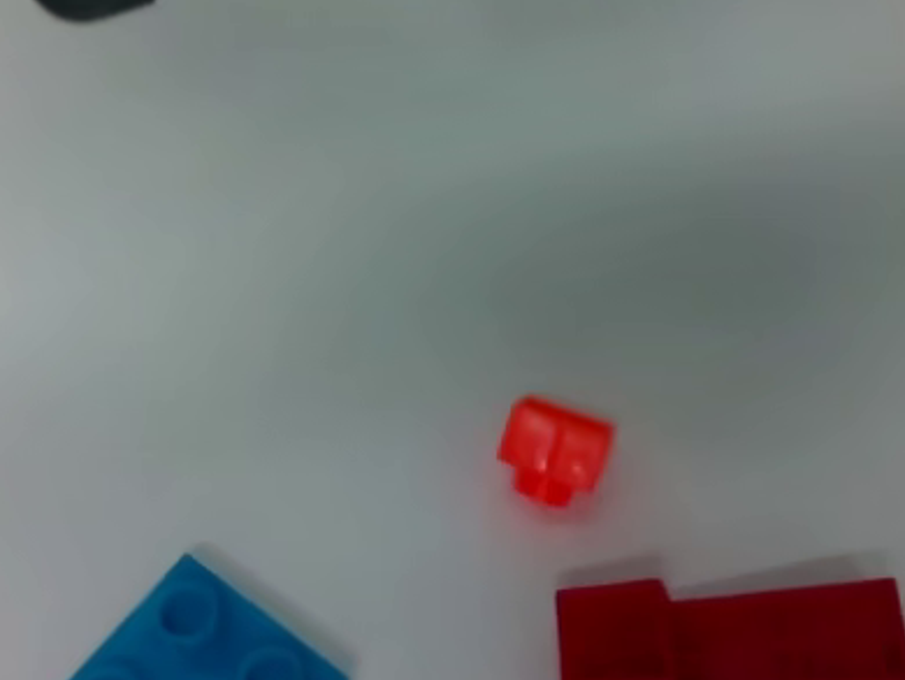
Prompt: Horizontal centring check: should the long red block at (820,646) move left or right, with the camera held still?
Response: Left

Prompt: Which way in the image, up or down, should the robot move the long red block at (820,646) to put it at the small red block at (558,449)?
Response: Up

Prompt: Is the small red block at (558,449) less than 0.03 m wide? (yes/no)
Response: Yes

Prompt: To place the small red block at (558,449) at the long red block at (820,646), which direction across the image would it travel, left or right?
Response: Right

